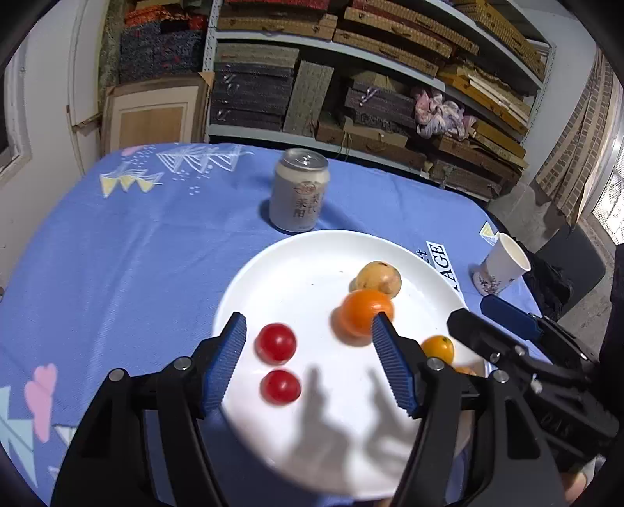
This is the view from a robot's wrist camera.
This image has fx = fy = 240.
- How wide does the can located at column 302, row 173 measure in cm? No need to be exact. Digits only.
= 6
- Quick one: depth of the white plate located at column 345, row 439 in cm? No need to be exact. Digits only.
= 14
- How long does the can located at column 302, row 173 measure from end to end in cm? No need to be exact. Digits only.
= 10
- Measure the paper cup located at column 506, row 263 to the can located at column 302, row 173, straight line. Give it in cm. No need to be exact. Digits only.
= 29
